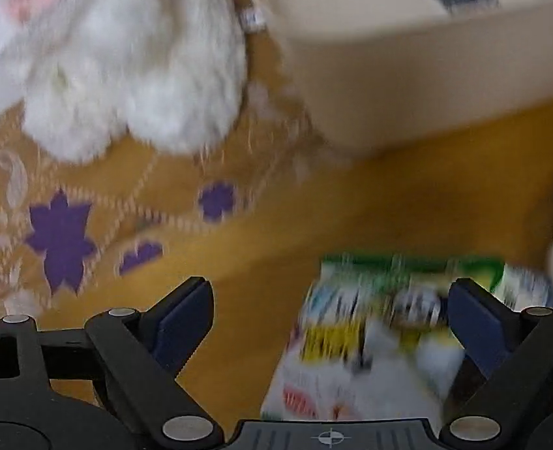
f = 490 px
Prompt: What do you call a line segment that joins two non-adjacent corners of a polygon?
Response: It is called a diagonal.

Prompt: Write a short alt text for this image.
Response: Black gripper over a colorful packet on a surface decorated with purple flowers.

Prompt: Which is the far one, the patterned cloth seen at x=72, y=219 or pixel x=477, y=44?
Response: Looks like the patterned cloth seen at x=72, y=219.

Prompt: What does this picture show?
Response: A blurry close view from above a gripper shows a brownish-orange surface with purple flower shapes, a colorful printed packet, a pale container and something white and fluffy.

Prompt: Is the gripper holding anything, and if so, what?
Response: Nothing that can be seen

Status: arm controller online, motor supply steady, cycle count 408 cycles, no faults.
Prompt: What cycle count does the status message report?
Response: 408 cycles

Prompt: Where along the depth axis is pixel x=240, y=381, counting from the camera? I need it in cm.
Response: About 27.5 cm.

